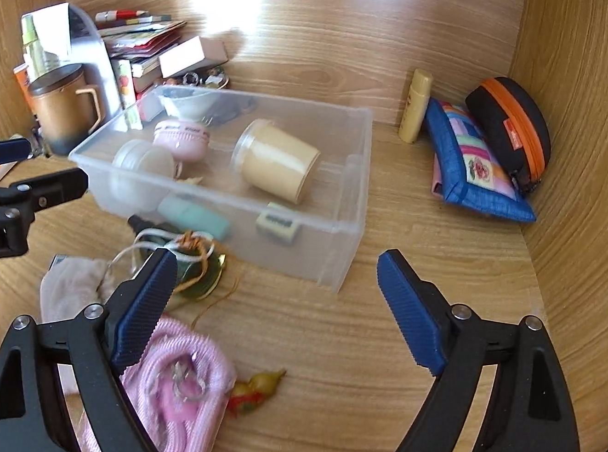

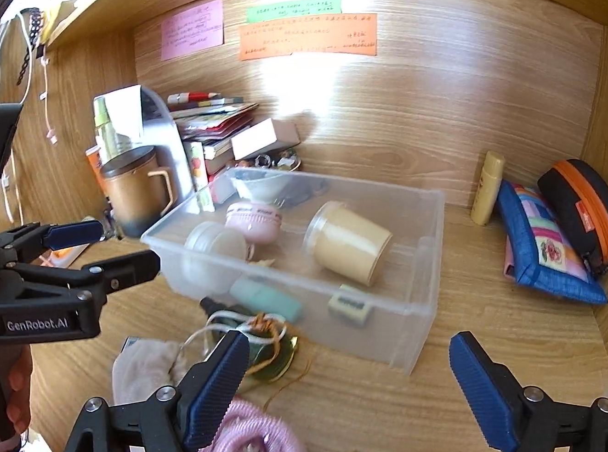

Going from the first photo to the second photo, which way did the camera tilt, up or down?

Up

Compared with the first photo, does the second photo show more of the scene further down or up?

Up

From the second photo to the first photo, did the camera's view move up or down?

Down

